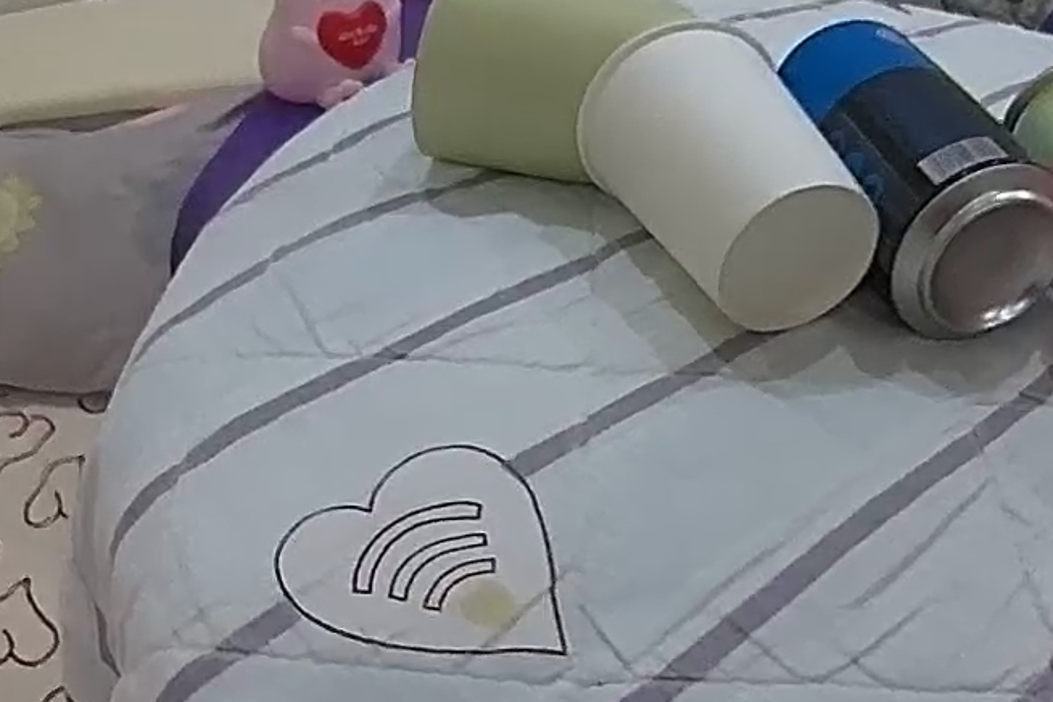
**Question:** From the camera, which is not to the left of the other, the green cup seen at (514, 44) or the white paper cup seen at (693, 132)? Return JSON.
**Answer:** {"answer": "the white paper cup"}

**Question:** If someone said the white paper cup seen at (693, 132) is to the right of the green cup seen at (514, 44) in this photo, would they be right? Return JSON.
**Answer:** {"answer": "yes"}

